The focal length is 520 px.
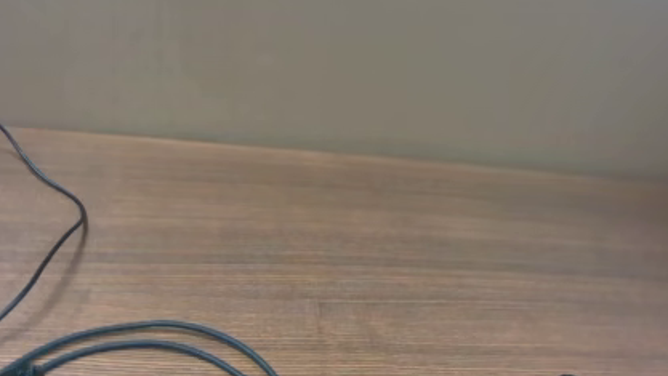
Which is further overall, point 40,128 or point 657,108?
point 657,108

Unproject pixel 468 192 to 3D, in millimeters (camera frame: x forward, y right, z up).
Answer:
(595, 151, -6)

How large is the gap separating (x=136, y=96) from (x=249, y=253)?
27.1 cm

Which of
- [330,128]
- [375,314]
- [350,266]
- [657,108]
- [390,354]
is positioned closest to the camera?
[390,354]

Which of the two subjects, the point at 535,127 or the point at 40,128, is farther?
the point at 535,127

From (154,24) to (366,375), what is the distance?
425 mm

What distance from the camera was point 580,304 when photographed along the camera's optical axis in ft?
1.439

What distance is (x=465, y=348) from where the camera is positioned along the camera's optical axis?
0.367 meters

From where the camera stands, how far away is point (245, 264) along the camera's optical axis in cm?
41.2

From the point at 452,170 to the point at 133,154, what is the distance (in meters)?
0.372

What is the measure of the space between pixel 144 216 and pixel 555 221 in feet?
1.379

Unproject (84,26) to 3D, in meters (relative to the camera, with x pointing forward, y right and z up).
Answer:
(0.540, -0.264, 0.171)

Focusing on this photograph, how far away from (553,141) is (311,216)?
373 millimetres

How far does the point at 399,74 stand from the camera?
0.617 metres

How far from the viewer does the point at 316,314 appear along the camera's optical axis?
373 mm

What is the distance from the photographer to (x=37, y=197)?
448 millimetres

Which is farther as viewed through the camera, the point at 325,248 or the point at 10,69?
the point at 10,69

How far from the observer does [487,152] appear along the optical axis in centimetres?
68.3

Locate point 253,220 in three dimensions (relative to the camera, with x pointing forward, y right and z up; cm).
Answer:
(47.4, -7.4, -3.0)

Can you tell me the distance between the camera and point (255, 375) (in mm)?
314

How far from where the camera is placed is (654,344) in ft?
1.334

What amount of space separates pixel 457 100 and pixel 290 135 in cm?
20.6

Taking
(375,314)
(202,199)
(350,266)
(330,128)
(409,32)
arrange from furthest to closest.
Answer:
(330,128) → (409,32) → (202,199) → (350,266) → (375,314)
